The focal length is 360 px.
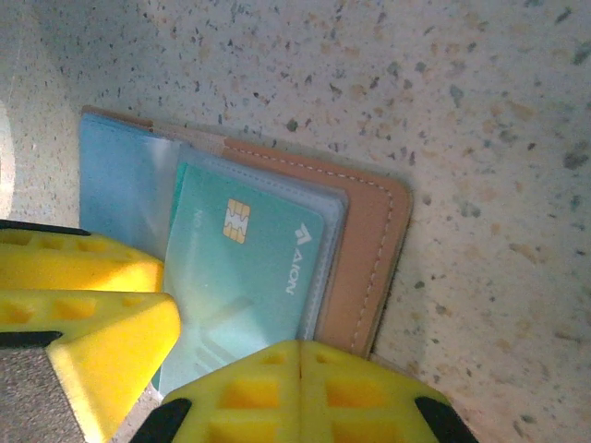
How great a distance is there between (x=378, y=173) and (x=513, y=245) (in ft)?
0.102

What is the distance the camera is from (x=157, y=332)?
4.24 inches

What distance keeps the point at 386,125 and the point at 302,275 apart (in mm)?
41

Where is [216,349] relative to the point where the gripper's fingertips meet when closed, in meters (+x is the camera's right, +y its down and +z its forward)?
(-0.027, 0.006, 0.024)

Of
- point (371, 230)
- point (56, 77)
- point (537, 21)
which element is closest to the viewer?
point (537, 21)

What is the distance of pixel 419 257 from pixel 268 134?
0.054 m

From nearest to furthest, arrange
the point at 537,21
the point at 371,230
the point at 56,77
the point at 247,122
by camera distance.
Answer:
the point at 537,21 → the point at 371,230 → the point at 247,122 → the point at 56,77

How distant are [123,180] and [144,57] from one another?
0.050m

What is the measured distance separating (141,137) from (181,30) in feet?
0.138

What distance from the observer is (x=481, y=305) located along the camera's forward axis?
0.070m

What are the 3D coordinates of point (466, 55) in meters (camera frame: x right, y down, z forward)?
(0.032, -0.032, 0.068)

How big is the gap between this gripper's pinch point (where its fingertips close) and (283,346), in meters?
0.011

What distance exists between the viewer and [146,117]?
14.5 cm

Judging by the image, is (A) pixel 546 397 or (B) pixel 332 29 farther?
(B) pixel 332 29

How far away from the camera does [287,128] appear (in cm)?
9.8

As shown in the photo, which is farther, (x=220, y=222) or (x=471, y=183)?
(x=220, y=222)

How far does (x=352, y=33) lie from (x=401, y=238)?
0.049 m

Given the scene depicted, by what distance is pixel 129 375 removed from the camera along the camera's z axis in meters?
0.098

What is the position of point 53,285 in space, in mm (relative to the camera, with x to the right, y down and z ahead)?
(-81, 20, 119)

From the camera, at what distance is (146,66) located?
0.143m

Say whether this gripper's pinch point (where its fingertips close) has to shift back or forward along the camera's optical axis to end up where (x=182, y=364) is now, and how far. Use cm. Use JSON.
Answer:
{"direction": "forward", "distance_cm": 3.7}

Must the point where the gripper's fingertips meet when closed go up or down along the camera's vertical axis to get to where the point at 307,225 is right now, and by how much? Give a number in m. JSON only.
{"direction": "up", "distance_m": 0.034}

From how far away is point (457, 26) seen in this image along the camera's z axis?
2.72 inches

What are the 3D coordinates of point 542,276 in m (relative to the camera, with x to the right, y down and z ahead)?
(0.043, 0.009, 0.063)

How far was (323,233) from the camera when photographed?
8.8cm

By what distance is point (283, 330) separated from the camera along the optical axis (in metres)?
0.098

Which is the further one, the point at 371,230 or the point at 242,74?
the point at 242,74
